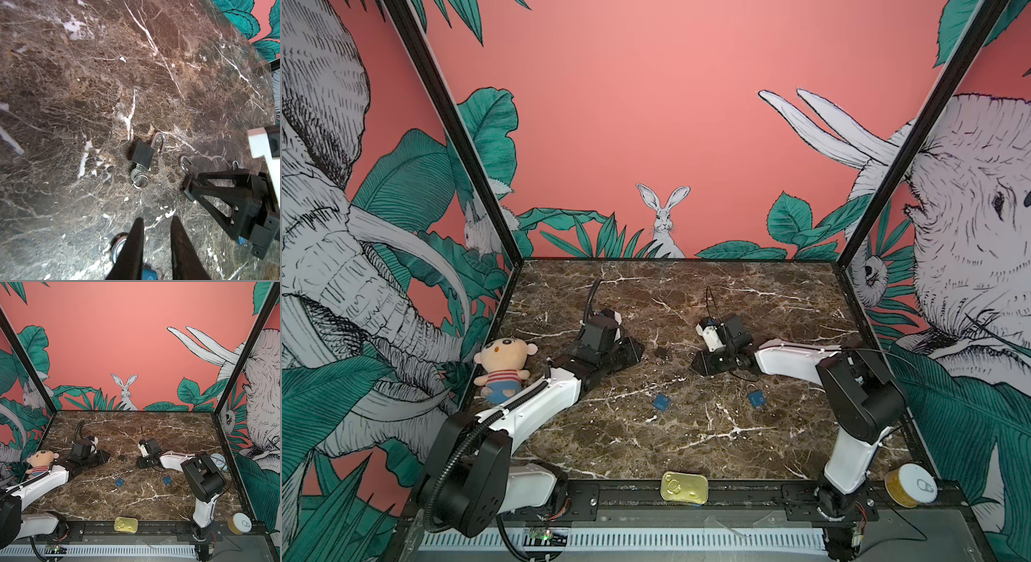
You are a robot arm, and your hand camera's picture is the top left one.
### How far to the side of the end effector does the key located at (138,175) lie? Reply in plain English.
I need to move sideways to line up with the key located at (138,175), and the move is 2.0 centimetres to the left.

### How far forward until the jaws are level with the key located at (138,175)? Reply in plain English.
The key located at (138,175) lies ahead of the gripper tips, along the gripper axis, by 10.0 centimetres.

